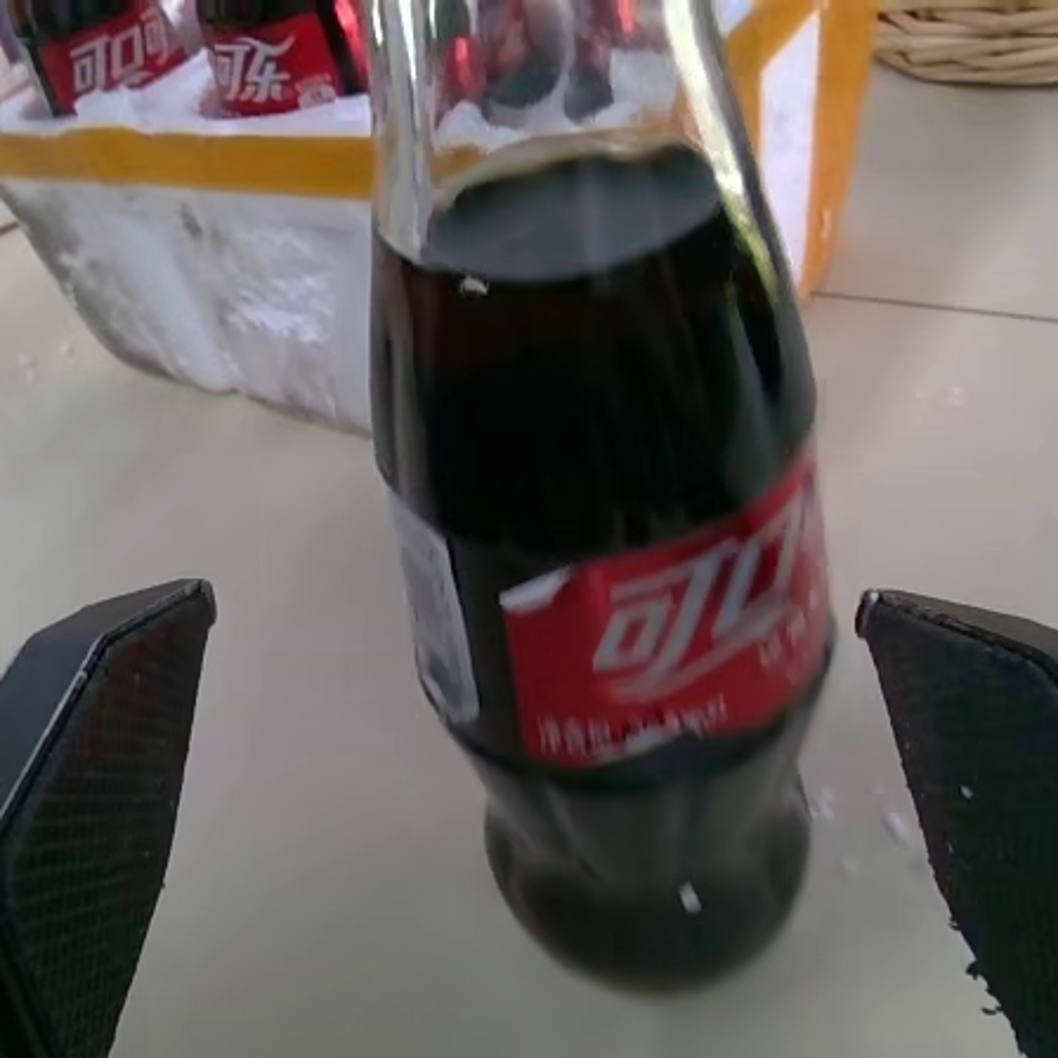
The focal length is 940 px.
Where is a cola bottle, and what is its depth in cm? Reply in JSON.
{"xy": [591, 379], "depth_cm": 8.4}
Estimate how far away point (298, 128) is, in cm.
21.7
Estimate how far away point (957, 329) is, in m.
0.268
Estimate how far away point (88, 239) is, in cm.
30.1
